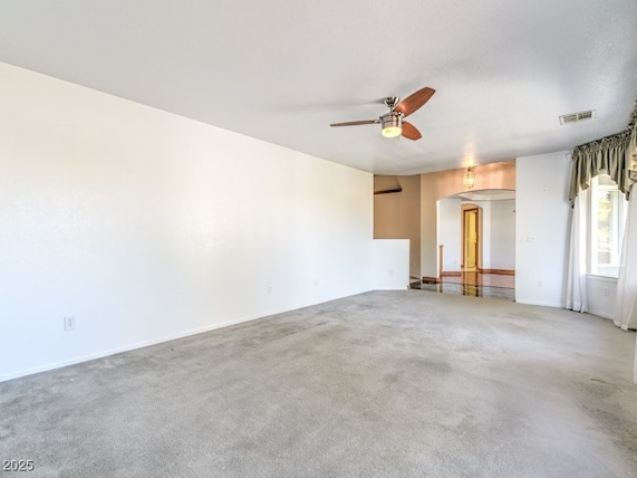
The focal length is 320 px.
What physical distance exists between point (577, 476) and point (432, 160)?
16.6 ft

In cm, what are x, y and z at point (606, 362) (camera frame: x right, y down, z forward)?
(270, 116, 294)

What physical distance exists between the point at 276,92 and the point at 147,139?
1.56 metres

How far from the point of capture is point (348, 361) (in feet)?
9.93

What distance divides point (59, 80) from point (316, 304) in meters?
4.35

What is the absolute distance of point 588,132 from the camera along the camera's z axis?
425 centimetres

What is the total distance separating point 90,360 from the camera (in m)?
3.12

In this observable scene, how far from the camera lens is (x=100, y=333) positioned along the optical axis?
3231mm

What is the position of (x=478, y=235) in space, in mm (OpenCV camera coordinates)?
(5352, -129, 10633)

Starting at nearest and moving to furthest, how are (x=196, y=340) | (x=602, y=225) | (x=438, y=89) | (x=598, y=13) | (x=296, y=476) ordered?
(x=296, y=476) → (x=598, y=13) → (x=438, y=89) → (x=196, y=340) → (x=602, y=225)

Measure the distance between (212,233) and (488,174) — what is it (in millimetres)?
5956

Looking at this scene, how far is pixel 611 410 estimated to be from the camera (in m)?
2.12

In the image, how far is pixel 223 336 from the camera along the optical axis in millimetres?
3828

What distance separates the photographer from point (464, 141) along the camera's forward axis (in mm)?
4620

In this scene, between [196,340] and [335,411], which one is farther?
[196,340]

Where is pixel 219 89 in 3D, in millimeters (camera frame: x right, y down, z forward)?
(-958, -1442, 3143)

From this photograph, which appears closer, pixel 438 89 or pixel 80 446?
pixel 80 446

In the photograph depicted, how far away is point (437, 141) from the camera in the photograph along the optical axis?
464cm

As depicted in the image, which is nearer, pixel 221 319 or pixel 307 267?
pixel 221 319

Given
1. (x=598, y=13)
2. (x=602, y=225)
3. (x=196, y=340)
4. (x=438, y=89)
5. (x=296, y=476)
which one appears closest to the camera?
(x=296, y=476)

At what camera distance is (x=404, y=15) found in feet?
6.65

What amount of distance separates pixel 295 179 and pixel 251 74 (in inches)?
101

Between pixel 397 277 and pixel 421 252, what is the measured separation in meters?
2.03
